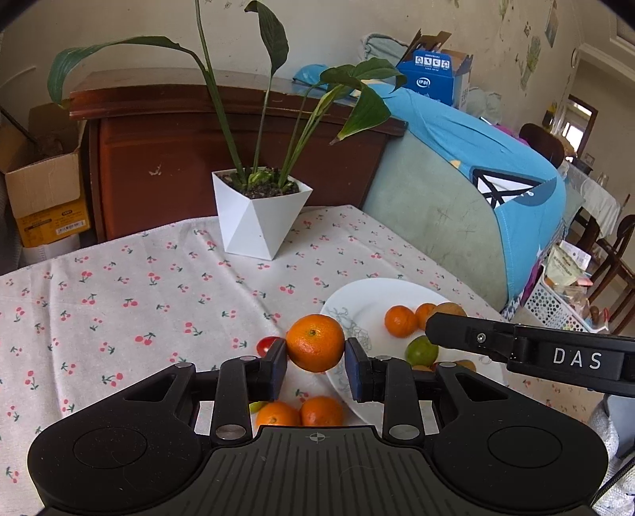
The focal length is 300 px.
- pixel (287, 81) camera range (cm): 57.5
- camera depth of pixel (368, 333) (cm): 27.9
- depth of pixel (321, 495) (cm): 4.3
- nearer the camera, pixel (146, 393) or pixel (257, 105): pixel (146, 393)
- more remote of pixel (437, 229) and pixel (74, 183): pixel (437, 229)
